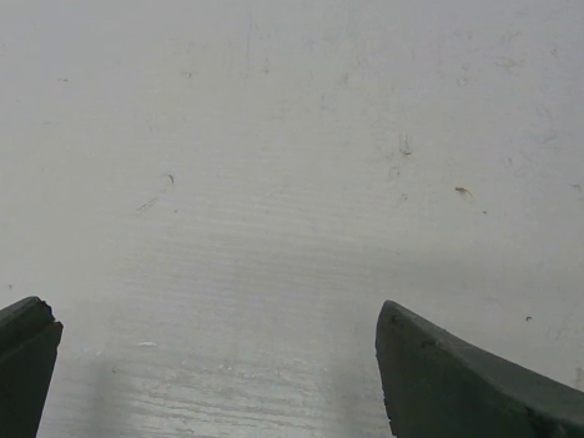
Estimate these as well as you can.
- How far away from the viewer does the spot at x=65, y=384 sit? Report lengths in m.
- I'd estimate 0.172 meters.
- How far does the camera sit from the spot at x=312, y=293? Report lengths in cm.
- Around 19.8 centimeters.
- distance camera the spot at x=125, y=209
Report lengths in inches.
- Depth: 8.1 inches.
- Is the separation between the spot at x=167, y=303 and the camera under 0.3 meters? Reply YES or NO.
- YES
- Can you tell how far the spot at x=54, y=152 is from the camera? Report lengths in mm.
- Depth: 215 millimeters.
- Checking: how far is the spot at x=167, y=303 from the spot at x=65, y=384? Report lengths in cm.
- Estimated: 4.4 centimeters.
